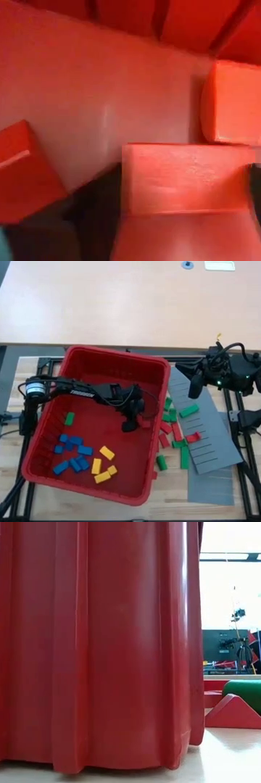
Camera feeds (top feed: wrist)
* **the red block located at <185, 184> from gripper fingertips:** 1.6 cm
